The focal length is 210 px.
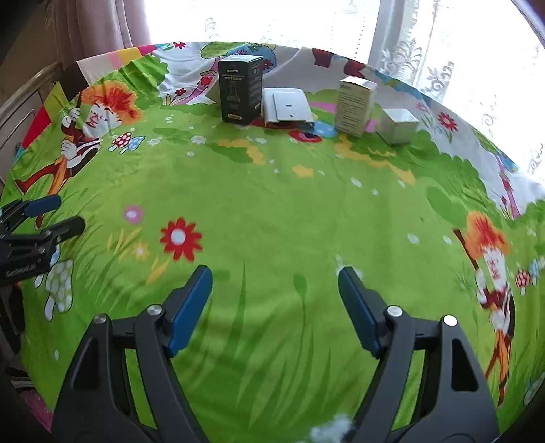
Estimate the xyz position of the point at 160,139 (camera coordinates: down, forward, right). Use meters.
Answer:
(-0.090, 0.220, -0.142)

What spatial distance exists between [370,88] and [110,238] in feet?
0.98

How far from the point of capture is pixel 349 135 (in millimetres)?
244

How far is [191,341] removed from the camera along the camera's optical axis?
0.10 metres

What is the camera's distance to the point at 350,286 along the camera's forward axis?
0.09 metres

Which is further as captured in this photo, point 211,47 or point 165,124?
point 211,47

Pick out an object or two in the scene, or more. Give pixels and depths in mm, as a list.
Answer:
- green cartoon cloth (272,204): 170 mm
- small white cube box (398,124): 212 mm
- tall black box (239,88): 201 mm
- flat white box (287,105): 240 mm
- tall cream box (354,105): 210 mm

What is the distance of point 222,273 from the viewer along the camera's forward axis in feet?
0.43

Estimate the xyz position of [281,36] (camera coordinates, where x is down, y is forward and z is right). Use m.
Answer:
(-0.399, 0.351, 0.012)

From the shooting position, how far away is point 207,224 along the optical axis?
0.15 metres

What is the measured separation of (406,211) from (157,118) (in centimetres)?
34.3

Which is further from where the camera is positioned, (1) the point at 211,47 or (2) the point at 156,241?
(1) the point at 211,47

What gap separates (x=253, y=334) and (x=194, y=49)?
0.51 meters

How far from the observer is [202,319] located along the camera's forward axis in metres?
0.11

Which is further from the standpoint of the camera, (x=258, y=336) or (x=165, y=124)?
(x=165, y=124)

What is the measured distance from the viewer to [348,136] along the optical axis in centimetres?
24.1

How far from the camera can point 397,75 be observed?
287 mm

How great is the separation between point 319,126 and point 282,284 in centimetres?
20.5
